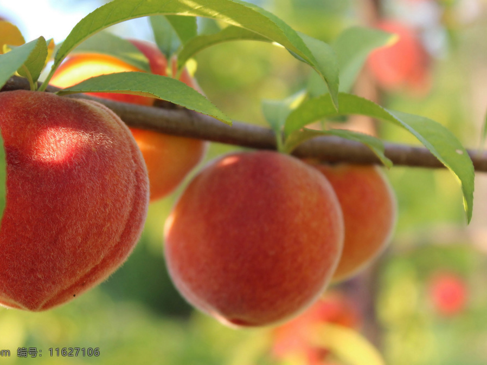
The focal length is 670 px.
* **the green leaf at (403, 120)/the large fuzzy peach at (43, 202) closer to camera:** large fuzzy peach
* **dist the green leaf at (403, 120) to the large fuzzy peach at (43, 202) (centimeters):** 14.2
